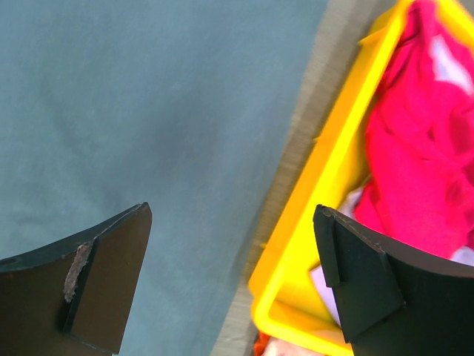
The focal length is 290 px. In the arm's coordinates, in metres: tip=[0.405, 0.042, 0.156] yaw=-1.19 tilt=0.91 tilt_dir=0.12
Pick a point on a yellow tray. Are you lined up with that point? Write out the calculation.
Yellow tray: pixel (289, 311)
Spot straight below the gripper: (188, 195)
Gap right in the picture ~ 0.103 m
Gap up in the picture ~ -0.121 m
Picture right, in the arm's axes = (cos(yaw), sin(yaw)) = (cos(-1.19), sin(-1.19)) = (0.372, -0.928)
Picture up, in the arm's axes = (-sin(yaw), cos(yaw)) = (0.928, 0.372)
Move = gap right * picture right + gap up * picture up = 0.103 * (0.372, -0.928) + (-0.121) * (0.928, 0.372) = (-0.074, -0.141) m
Goal = tip + move = (0.405, 0.042) + (-0.074, -0.141) = (0.331, -0.099) m
Length of the move = sqrt((-0.074)**2 + (-0.141)**2) = 0.159 m
Lined up (within 0.02 m)? 0.159 >= 0.02, so no
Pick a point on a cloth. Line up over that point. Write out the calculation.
Cloth: pixel (417, 200)
Spot straight below the gripper: (188, 195)
Gap right in the picture ~ 0.216 m
Gap up in the picture ~ -0.005 m
Picture right, in the arm's axes = (cos(yaw), sin(yaw)) = (cos(-1.19), sin(-1.19)) = (0.372, -0.928)
Picture up, in the arm's axes = (-sin(yaw), cos(yaw)) = (0.928, 0.372)
Move = gap right * picture right + gap up * picture up = 0.216 * (0.372, -0.928) + (-0.005) * (0.928, 0.372) = (0.076, -0.202) m
Goal = tip + move = (0.405, 0.042) + (0.076, -0.202) = (0.481, -0.160) m
Length of the move = sqrt(0.076**2 + (-0.202)**2) = 0.216 m
Lined up before moving (within 0.02 m)? 0.216 >= 0.02, so no
